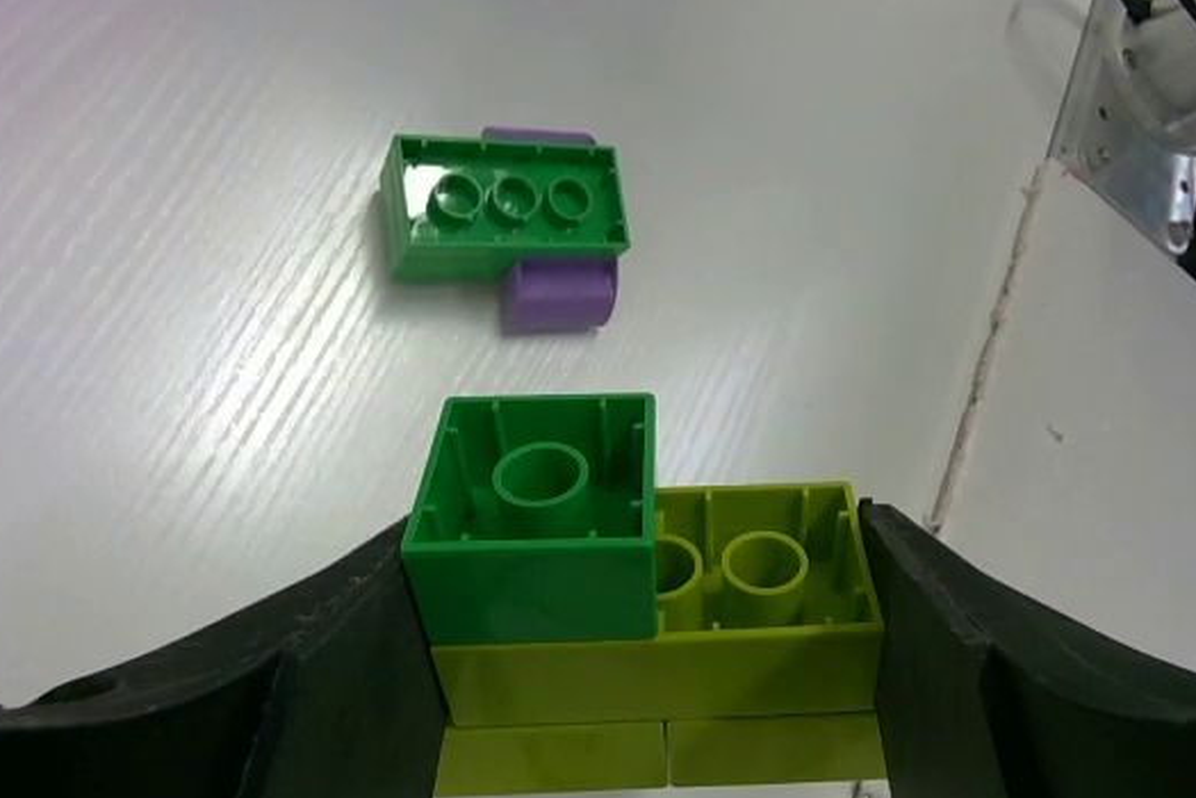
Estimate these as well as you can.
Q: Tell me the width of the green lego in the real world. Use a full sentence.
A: Measured across, the green lego comes to 1.3 inches.
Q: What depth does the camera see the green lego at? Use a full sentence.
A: The camera is separated from the green lego by 4.8 inches.
